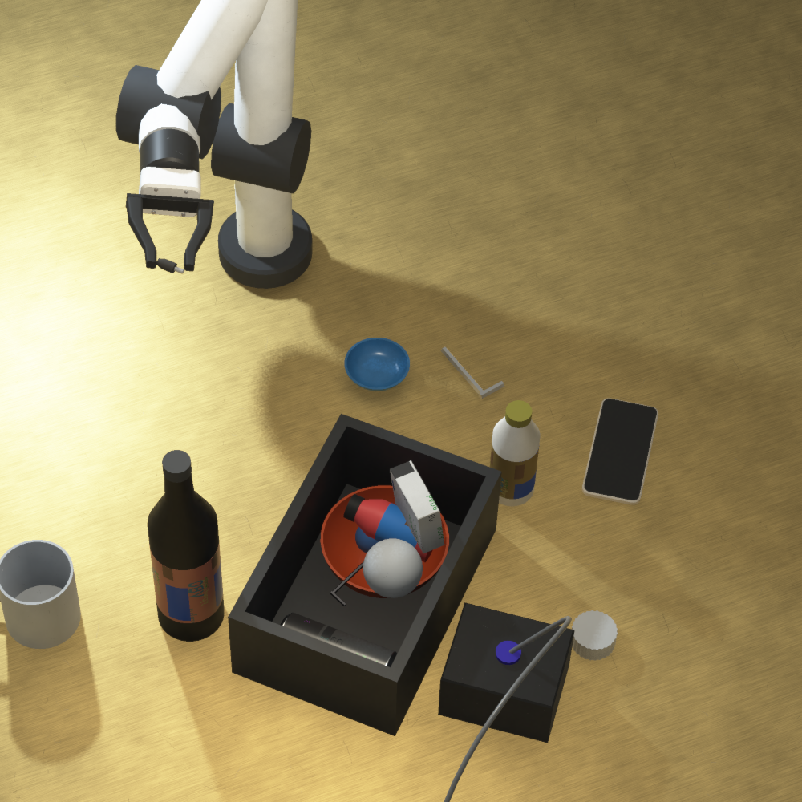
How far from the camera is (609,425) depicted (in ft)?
9.421

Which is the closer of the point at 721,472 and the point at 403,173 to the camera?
the point at 721,472

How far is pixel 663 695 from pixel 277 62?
85.2 centimetres

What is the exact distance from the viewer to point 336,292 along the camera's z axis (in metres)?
2.997

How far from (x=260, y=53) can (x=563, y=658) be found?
0.777 meters

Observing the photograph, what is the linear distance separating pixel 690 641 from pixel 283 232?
0.728 m

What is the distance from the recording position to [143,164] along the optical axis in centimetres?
267.9

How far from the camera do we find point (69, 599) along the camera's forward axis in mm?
2637

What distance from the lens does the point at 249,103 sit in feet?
9.151

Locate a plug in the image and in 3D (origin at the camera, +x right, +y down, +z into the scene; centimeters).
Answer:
(169, 266), at (-25.2, -14.6, 257.7)

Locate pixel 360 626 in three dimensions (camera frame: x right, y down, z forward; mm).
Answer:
(-46, 257, 2701)

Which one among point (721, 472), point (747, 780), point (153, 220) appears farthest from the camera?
point (153, 220)

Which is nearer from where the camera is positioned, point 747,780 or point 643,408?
point 747,780

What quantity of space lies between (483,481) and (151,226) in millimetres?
634

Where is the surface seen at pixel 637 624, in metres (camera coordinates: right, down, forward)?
(0.272, 0.256, 2.714)

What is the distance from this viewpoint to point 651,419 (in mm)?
2878

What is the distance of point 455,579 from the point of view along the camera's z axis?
2.643m

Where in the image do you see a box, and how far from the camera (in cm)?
(417, 507), 262.1 cm

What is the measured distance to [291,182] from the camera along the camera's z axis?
285.0cm
